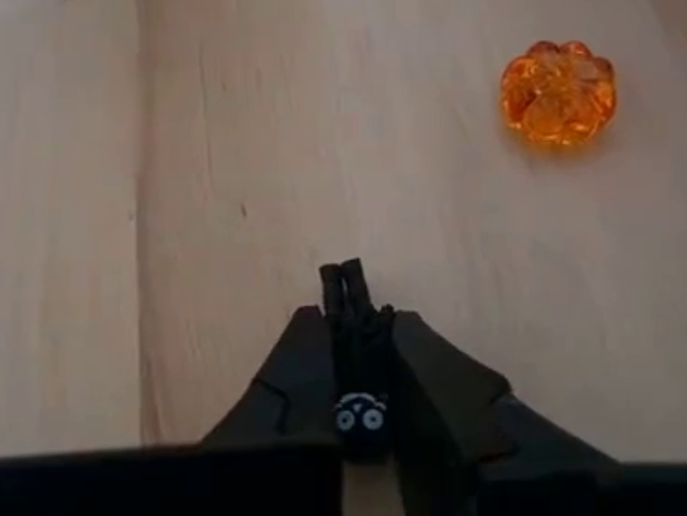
As far as I can tell, the spot at pixel (616, 194) is 0.110 m from the camera.
Looking at the spot at pixel (124, 411) and the spot at pixel (107, 63), what sits nearer the lens is the spot at pixel (124, 411).
The image puts the spot at pixel (135, 205) at a depth of 0.122 m.
The estimated depth of the spot at pixel (81, 233) from the camera is 0.121 m.
The depth at the spot at pixel (571, 222) is 0.109 m.
The spot at pixel (682, 50) lies at a distance from the spot at pixel (135, 205) of about 0.116 m.
